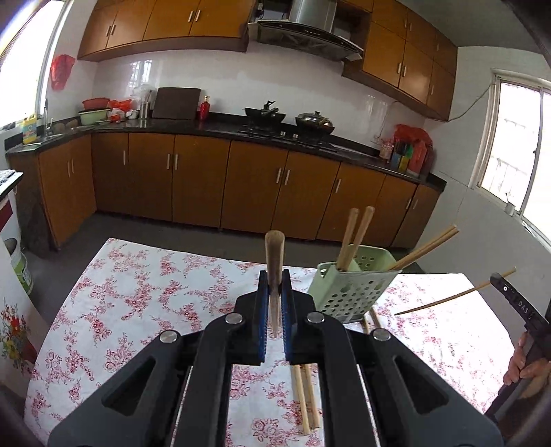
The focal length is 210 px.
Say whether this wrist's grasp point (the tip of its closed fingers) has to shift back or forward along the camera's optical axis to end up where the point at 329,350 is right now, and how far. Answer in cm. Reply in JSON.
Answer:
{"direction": "back", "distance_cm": 7.1}

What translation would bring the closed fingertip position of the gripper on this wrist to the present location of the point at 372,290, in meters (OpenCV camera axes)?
(0.160, 0.074, 0.178)

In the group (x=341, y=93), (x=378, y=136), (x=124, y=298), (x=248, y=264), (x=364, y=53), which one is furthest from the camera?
(x=378, y=136)

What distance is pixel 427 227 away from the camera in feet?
5.625

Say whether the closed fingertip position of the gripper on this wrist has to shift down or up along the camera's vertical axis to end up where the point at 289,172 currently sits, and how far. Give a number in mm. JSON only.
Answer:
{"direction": "up", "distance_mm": 372}

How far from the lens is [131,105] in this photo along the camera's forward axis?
4.513 feet

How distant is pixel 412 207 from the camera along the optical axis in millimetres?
1599

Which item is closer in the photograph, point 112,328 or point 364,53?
point 112,328

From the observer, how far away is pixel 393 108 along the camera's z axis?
167.4 cm

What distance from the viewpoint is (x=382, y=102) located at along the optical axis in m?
1.643

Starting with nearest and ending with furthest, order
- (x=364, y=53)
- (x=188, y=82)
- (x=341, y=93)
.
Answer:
(x=364, y=53) → (x=188, y=82) → (x=341, y=93)

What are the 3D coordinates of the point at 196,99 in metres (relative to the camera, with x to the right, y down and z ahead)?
(-0.659, -1.042, 1.482)

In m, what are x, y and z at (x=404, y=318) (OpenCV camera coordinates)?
(0.291, 0.214, 0.378)

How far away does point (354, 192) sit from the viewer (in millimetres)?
1499

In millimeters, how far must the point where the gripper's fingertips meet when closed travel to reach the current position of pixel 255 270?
308

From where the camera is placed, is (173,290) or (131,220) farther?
(131,220)

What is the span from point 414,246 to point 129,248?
231.3cm

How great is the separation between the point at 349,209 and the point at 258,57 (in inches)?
58.49

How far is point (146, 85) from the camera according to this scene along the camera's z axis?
53.35 inches

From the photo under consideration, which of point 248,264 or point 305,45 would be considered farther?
point 305,45

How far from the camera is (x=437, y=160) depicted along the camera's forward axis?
160.8 centimetres

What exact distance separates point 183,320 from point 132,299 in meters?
0.102

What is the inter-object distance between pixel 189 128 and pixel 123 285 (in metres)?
1.185

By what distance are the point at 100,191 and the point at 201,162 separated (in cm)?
94.1

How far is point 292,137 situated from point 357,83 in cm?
94.5

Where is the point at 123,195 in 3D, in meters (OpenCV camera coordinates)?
(-1.162, -0.219, 1.317)

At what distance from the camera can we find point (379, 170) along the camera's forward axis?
1422mm
